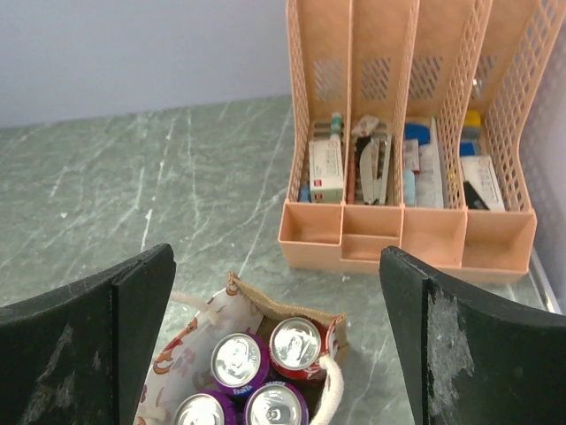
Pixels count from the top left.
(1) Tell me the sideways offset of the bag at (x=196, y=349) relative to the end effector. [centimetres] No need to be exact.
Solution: Left 10 cm
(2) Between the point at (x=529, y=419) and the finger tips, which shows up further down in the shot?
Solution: The point at (x=529, y=419)
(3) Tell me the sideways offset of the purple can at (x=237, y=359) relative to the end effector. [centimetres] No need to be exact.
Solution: Left 5 cm
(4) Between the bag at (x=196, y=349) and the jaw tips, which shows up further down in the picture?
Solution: The bag at (x=196, y=349)
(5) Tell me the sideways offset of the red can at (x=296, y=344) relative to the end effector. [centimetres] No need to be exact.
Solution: Right 1 cm
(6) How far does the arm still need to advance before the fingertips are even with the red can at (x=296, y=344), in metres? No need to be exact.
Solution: 0.04 m
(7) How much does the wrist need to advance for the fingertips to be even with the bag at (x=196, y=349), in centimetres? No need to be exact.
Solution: 4 cm
